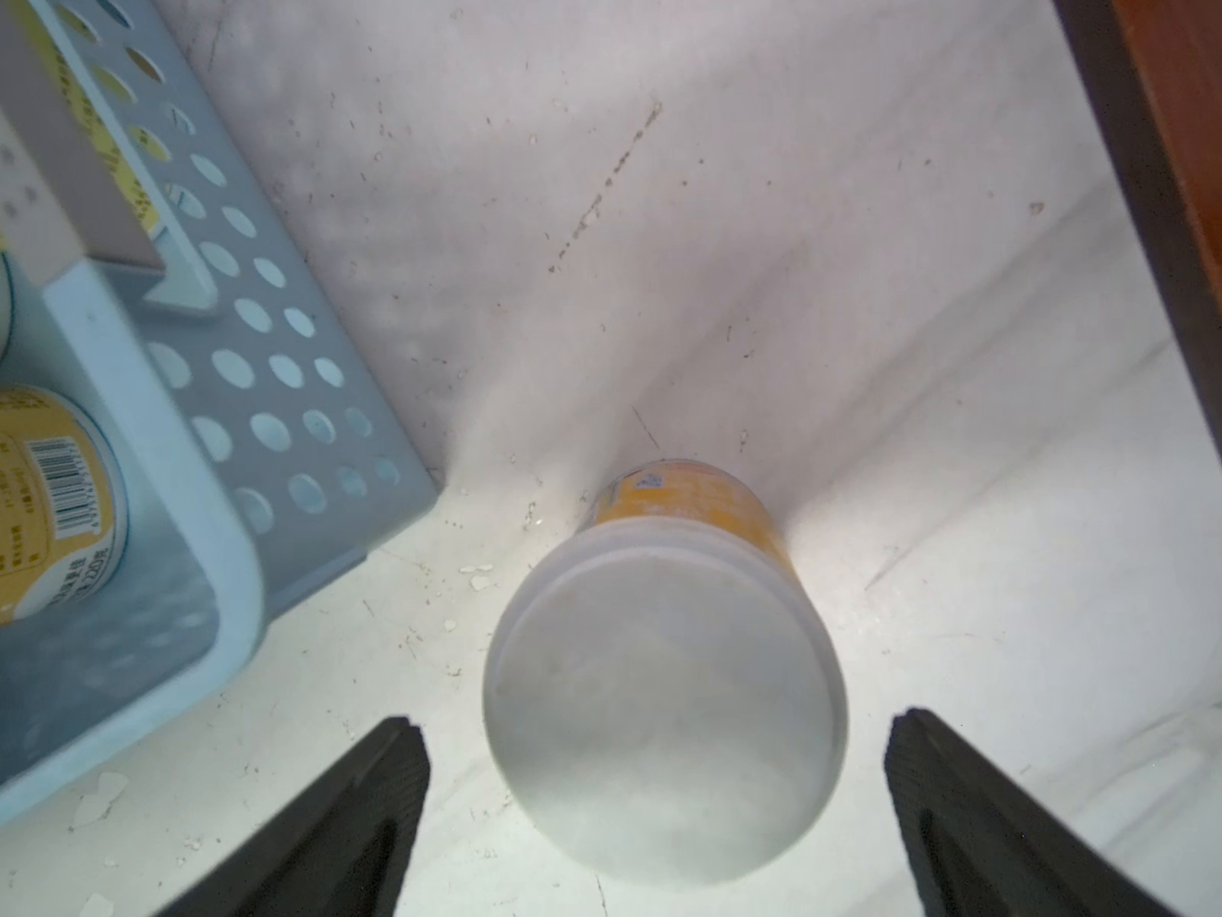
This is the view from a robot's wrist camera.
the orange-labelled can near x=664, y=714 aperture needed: 7cm
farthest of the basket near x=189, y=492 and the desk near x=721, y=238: The desk
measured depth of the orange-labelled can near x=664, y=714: 9cm
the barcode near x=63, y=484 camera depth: 16cm
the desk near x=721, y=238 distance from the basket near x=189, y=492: 13cm
